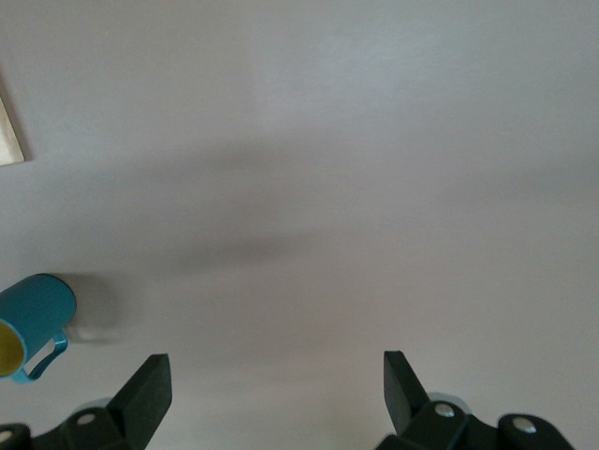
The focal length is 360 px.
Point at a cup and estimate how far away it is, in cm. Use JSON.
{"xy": [38, 305], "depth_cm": 40.7}
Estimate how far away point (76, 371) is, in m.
0.502
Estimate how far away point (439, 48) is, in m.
0.373
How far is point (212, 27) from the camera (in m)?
0.368
